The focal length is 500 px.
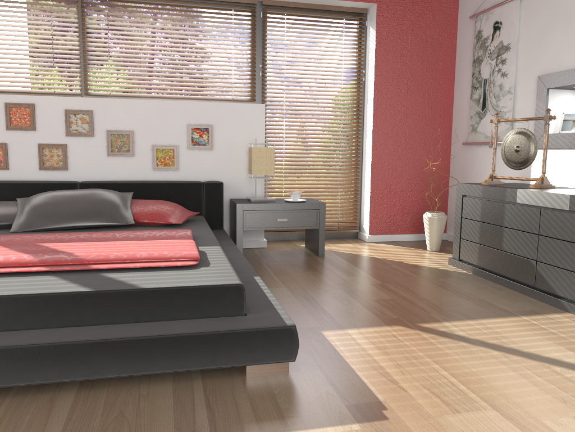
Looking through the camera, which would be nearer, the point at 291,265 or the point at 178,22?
the point at 291,265

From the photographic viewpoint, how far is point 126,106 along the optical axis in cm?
386

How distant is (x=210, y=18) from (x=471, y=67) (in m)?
2.29

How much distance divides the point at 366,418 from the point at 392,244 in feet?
10.0

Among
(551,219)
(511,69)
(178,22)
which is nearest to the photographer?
(551,219)

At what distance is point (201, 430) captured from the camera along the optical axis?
1453 mm

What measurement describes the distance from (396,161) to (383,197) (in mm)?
347

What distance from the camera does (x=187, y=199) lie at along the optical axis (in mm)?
3877

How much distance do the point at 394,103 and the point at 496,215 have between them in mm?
1691

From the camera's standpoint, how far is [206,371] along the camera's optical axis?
184cm

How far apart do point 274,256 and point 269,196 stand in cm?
77

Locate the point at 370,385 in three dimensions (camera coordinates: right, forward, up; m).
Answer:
(0.29, 1.75, -0.59)

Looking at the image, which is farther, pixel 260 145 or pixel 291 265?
pixel 260 145

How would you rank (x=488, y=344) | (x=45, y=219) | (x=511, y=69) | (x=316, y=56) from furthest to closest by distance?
(x=316, y=56) > (x=511, y=69) > (x=45, y=219) > (x=488, y=344)

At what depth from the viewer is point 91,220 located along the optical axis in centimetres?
311

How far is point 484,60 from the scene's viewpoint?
13.6 ft

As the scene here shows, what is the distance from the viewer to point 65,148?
12.4 feet

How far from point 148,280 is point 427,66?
11.6ft

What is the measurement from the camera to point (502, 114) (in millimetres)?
3934

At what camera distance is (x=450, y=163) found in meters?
4.69

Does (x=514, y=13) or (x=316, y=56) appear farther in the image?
(x=316, y=56)

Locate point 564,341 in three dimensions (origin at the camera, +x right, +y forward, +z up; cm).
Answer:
(122, 219, -55)

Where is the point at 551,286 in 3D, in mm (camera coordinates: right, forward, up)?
(1448, 2735, -387)
